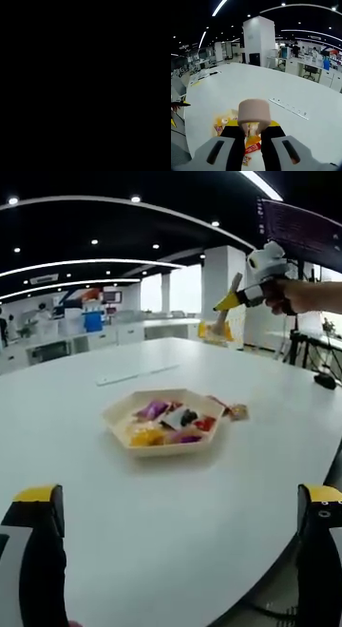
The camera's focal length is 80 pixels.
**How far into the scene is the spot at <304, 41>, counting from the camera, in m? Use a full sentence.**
The estimated depth of the spot at <304, 41> from the camera is 5.03 meters.

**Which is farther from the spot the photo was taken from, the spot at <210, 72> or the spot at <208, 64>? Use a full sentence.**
Between the spot at <210, 72> and the spot at <208, 64>, the object deeper in the scene is the spot at <208, 64>.

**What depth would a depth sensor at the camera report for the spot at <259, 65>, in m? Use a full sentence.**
In camera coordinates, the spot at <259, 65> has a depth of 2.95 meters.

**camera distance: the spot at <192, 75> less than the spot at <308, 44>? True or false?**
True

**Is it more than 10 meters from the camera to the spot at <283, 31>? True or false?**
False

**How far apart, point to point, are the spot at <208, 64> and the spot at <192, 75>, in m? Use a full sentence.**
The actual distance between the spot at <208, 64> and the spot at <192, 75> is close to 4.54 meters.

